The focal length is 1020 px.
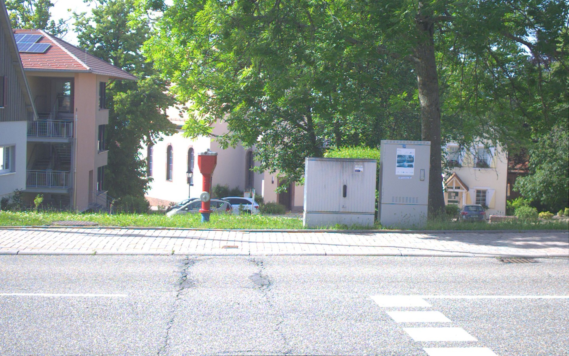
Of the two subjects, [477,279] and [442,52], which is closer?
[477,279]

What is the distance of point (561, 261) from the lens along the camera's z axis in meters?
13.4

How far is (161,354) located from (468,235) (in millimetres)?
9006

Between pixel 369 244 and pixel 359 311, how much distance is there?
16.7ft

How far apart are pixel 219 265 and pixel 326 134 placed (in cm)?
1564

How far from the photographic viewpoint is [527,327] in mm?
8694

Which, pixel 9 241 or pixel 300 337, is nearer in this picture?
pixel 300 337

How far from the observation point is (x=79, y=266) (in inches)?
481

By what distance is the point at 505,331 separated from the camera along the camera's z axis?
8.51 m

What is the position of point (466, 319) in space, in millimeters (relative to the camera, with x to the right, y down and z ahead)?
(1632, 1276, 8990)

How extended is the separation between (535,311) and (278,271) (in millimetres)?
3294

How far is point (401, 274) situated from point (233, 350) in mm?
4638

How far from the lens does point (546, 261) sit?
1343 centimetres

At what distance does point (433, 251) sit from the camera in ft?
45.4

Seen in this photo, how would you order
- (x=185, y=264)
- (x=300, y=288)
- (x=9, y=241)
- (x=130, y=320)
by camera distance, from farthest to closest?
(x=9, y=241)
(x=185, y=264)
(x=300, y=288)
(x=130, y=320)

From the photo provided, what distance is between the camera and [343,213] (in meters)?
16.2

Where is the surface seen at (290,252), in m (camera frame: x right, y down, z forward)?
(0.11, 1.04, 13.60)

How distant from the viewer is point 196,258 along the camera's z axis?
43.3 ft

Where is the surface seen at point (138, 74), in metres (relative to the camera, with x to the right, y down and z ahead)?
(-11.09, -7.61, 78.14)

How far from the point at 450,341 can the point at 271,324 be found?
156 cm

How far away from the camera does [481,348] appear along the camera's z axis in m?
7.80

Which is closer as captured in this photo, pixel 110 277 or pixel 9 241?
pixel 110 277

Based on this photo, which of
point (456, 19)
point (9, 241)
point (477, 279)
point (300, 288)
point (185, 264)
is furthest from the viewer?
point (456, 19)
